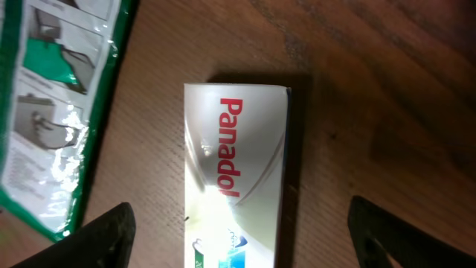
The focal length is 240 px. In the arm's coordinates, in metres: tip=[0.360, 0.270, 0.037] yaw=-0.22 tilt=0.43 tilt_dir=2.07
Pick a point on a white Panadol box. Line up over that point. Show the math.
White Panadol box: pixel (235, 112)
Spot straight below the gripper: (249, 200)
Error right in the picture ≈ -0.006 m
Error up in the picture ≈ 0.042 m
Picture right, in the arm's axes = (cos(yaw), sin(yaw)) = (cos(-0.22), sin(-0.22)) = (0.976, -0.218)
Picture up, in the arm's axes = (-sin(yaw), cos(yaw)) = (0.218, 0.976)
Move = error right × picture right + error up × picture up = -0.006 × (0.976, -0.218) + 0.042 × (0.218, 0.976) = (0.003, 0.042) m
New position = tip + move = (0.360, 0.270) + (0.003, 0.042) = (0.363, 0.312) m
Distance to move = √(0.003² + 0.042²) = 0.042 m
Lined up to begin with (within 0.02 m)? 0.042 ≥ 0.02, so no
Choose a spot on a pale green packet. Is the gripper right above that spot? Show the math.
Pale green packet: pixel (63, 37)
Spot straight below the gripper: (249, 200)
Error right in the picture ≈ -0.116 m
Error up in the picture ≈ 0.086 m
Picture right, in the arm's axes = (cos(yaw), sin(yaw)) = (cos(-0.22), sin(-0.22)) = (0.976, -0.218)
Picture up, in the arm's axes = (-sin(yaw), cos(yaw)) = (0.218, 0.976)
Move = error right × picture right + error up × picture up = -0.116 × (0.976, -0.218) + 0.086 × (0.218, 0.976) = (-0.094, 0.109) m
New position = tip + move = (0.360, 0.270) + (-0.094, 0.109) = (0.266, 0.379) m
Distance to move = √((-0.094)² + 0.109²) = 0.144 m
Lined up (within 0.02 m)? 0.144 ≥ 0.02, so no
